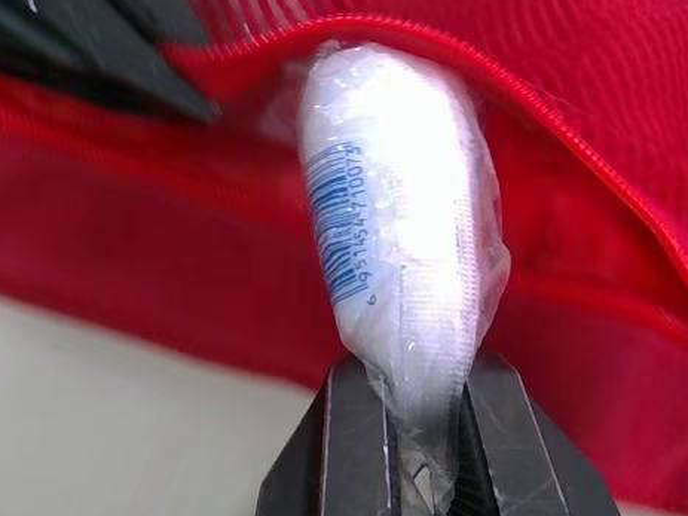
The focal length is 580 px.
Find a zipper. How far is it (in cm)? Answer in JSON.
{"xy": [226, 69], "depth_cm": 8.9}
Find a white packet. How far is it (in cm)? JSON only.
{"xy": [394, 150], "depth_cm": 7.8}
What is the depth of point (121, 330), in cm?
10.6
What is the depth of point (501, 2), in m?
0.10
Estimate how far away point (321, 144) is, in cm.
7.9
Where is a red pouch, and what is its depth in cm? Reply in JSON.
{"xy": [651, 97], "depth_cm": 10.2}
